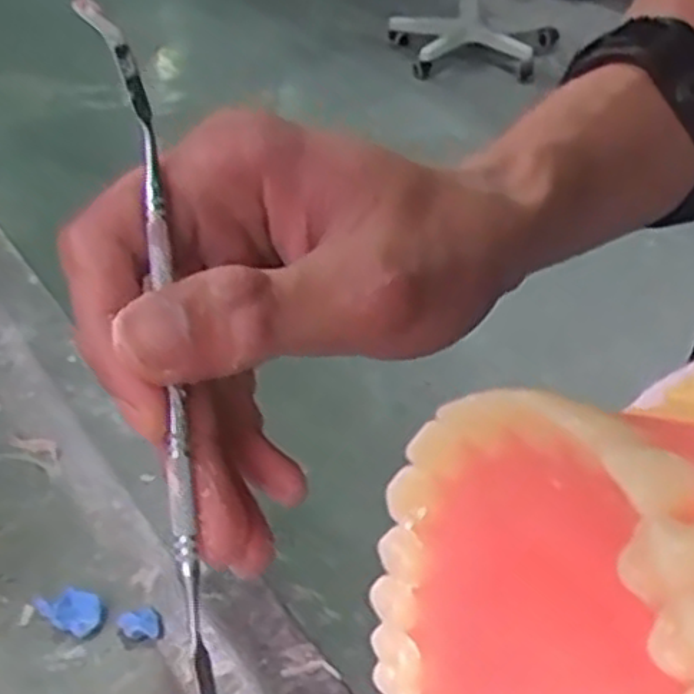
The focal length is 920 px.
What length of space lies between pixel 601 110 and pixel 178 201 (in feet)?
0.512

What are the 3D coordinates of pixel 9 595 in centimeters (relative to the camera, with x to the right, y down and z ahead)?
(-10.0, 7.3, 26.7)

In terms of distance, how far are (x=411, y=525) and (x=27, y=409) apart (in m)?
0.258

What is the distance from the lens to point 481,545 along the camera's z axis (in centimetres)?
10.0

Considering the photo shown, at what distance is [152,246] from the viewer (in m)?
0.202

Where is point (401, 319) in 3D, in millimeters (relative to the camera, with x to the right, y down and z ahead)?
(13, -6, 214)

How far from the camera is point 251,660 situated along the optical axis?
0.792 ft

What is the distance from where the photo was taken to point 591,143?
0.930ft

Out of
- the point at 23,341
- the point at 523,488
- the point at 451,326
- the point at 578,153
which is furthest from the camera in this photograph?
the point at 23,341

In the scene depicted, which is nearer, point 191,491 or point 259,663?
point 191,491

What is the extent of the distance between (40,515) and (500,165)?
18.1 cm

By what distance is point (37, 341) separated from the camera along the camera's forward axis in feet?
1.184

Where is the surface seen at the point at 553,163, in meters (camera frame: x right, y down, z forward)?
(0.059, -0.053, 0.269)

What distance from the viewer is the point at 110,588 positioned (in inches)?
10.62

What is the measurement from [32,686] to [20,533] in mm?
58

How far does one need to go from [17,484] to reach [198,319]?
14.9 cm

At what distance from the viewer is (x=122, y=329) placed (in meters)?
0.186

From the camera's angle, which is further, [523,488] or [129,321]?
[129,321]

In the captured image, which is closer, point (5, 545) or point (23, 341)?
point (5, 545)

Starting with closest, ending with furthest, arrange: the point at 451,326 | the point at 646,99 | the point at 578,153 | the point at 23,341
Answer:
the point at 451,326 < the point at 578,153 < the point at 646,99 < the point at 23,341

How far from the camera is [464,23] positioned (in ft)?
7.847

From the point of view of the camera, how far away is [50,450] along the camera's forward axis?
0.316 meters
